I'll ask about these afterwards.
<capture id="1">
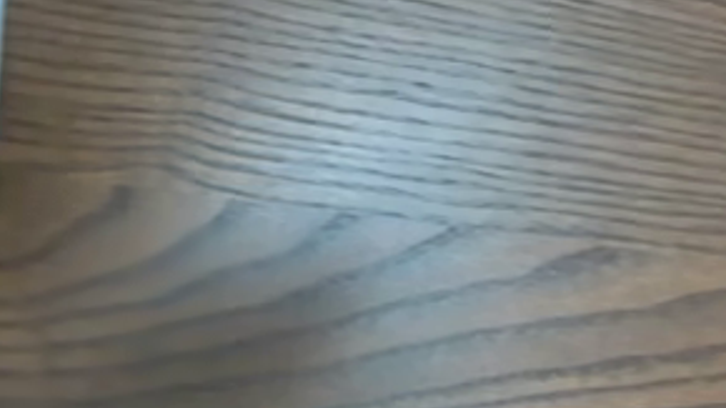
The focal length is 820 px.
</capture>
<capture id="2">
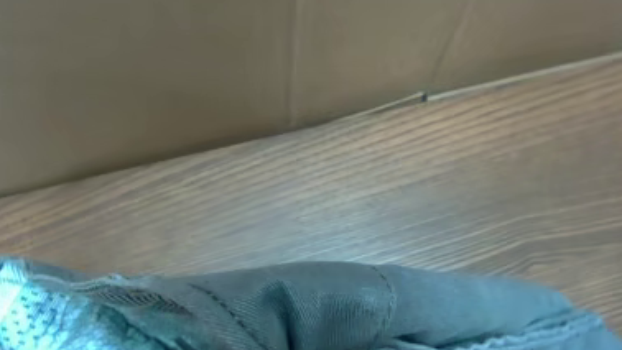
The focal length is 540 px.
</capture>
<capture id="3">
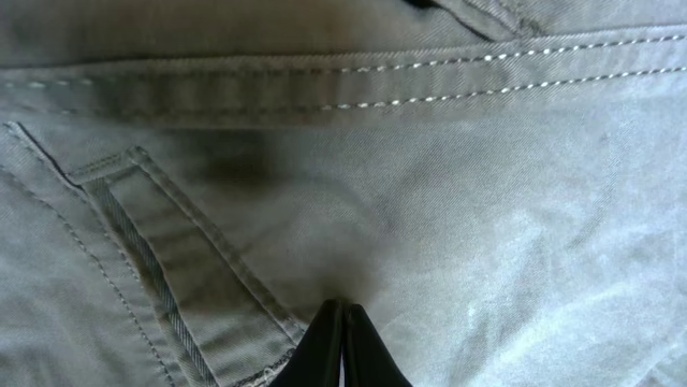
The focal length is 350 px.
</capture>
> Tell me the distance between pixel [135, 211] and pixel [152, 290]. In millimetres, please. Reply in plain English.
Close to 22 millimetres.
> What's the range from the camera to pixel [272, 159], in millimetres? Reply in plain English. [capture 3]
Roughly 85 millimetres.
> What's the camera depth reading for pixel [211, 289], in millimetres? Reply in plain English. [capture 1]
Maybe 228 millimetres.
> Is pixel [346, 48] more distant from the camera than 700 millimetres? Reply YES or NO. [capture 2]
NO.
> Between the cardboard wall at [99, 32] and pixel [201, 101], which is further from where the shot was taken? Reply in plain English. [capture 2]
I'd go with pixel [201, 101].
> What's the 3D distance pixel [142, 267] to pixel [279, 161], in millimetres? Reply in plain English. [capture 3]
They're about 45 millimetres apart.
